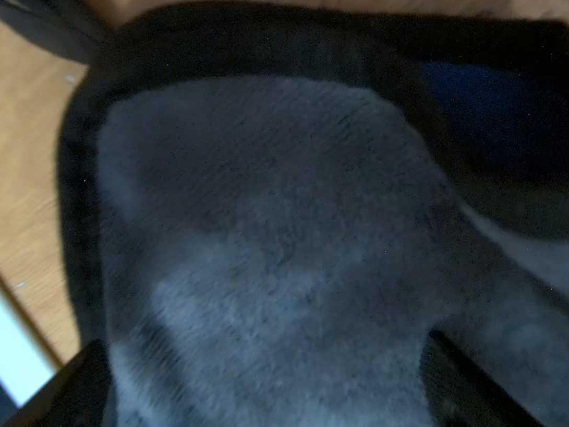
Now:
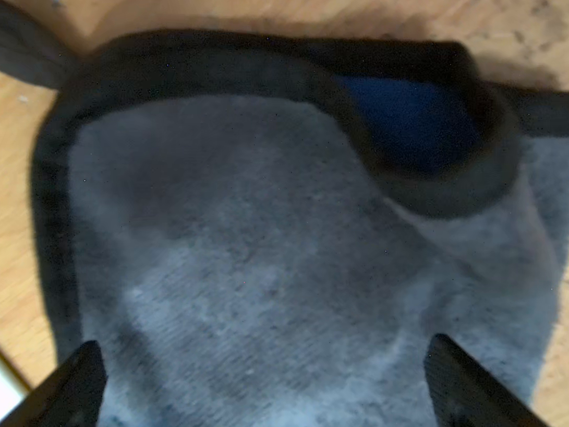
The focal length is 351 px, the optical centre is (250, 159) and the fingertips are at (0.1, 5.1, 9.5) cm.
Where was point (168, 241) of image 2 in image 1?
[198, 235]
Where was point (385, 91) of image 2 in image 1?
[469, 78]
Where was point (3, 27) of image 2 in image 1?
out of view
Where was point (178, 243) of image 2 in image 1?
[208, 237]
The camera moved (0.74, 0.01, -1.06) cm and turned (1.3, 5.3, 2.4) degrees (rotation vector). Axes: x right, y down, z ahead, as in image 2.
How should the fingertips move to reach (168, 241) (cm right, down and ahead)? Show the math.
Same point in image 1: (198, 235)
Lens distortion: small
With the camera's turn undone = (198, 235) rotated by (-1.3, -5.3, -2.4) degrees = (167, 248)
Disparity in y = 248 - 241 = 7 px, too small to triangulate
Depth by eye ≈ 10.7 cm
Right of the camera ≈ -2.5 cm
Down from the camera ≈ 2.3 cm
From the fingertips = (right, down, depth) - fingertips = (-2.5, 2.3, 10.7) - (0.1, 5.1, 9.5) = (-2.6, -2.8, 1.2) cm
Would closing now pinch that exact spot? no
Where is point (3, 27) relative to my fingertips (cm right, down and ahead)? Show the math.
Same point in image 1: out of view, so can't triangulate
Depth by eye ≈ 10.1 cm
Right of the camera ≈ -7.1 cm
Down from the camera ≈ -3.5 cm
From the fingertips = (right, down, depth) - fingertips = (-7.1, -3.5, 10.1) - (0.1, 5.1, 9.5) = (-7.2, -8.6, 0.6) cm
Would closing now pinch that exact spot? no
